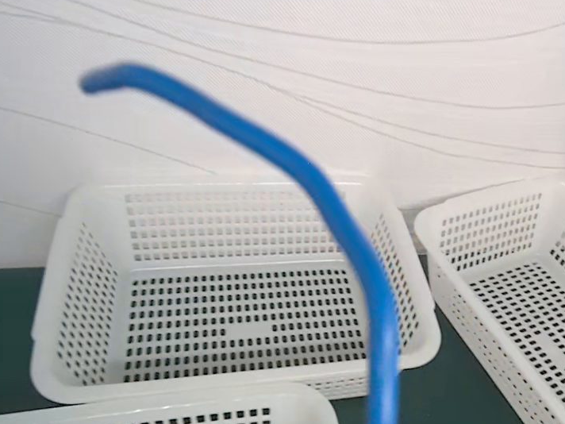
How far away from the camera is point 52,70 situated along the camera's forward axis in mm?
559

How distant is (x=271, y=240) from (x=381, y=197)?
0.144 meters

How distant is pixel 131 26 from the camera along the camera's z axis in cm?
53.8

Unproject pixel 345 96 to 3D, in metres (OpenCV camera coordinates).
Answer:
(0.071, -0.112, 0.589)

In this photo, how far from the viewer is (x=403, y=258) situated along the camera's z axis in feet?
1.840

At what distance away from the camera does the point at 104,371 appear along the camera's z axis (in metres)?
0.545

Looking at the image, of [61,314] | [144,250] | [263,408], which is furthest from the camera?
[144,250]

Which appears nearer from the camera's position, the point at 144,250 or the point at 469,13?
the point at 469,13

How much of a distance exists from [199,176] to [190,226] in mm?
56

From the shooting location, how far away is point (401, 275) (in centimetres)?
55.8

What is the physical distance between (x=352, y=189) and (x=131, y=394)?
1.111 feet

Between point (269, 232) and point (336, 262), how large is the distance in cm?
9.4

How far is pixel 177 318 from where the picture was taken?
0.615 meters

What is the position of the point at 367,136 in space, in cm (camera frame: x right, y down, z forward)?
(10.0, -7.8, 62.1)

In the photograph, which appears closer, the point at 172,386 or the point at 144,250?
the point at 172,386

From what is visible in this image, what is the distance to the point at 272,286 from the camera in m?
0.656

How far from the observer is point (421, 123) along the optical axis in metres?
0.616
